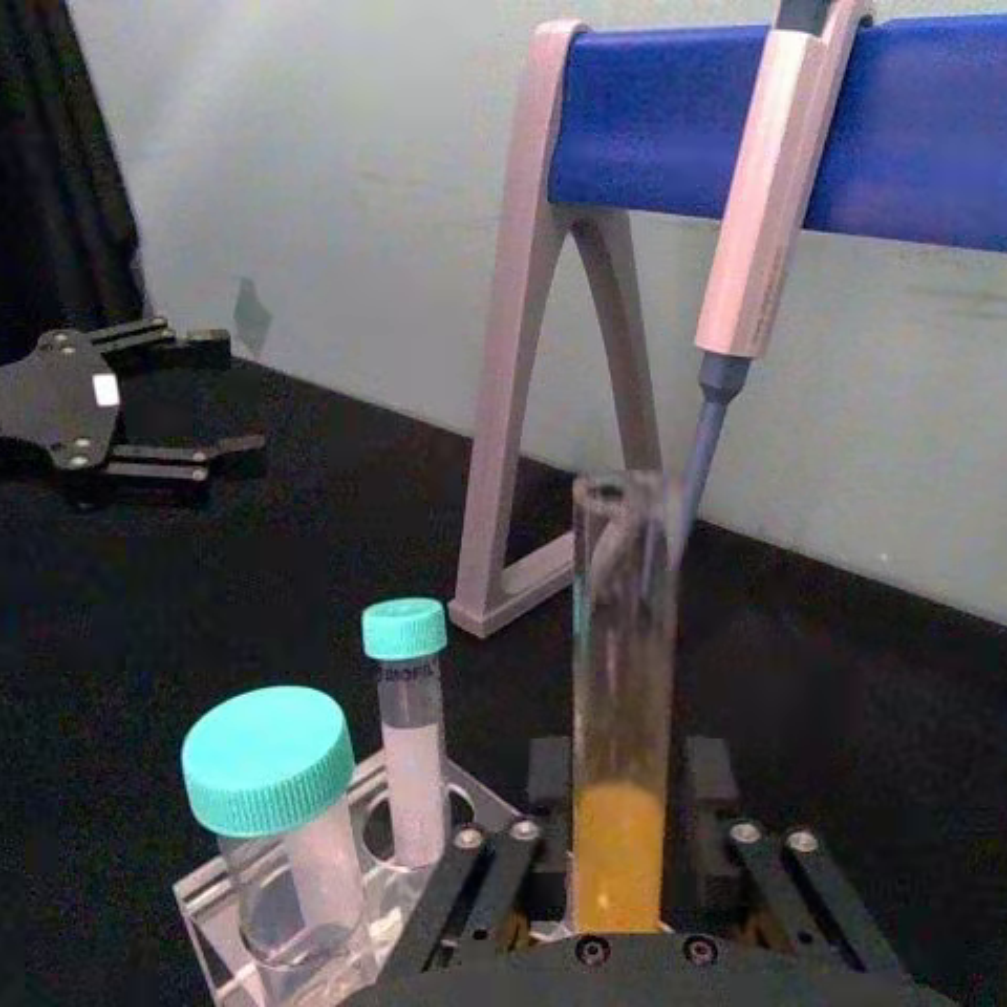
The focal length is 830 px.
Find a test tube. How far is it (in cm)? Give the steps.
Location: (408, 628)
Edge pixels: (404, 598), (407, 867)
Size in pixels = sqrt((407 - 404)^2 + (867 - 598)^2) = 269 px
True size ≈ 7.3 cm
Distance from the camera = focal length * true size / size in pixels = 830 * 7.3 / 269 = 22.5 cm
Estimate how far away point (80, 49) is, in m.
0.799
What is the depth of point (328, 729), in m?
0.179
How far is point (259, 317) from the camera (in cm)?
78.3
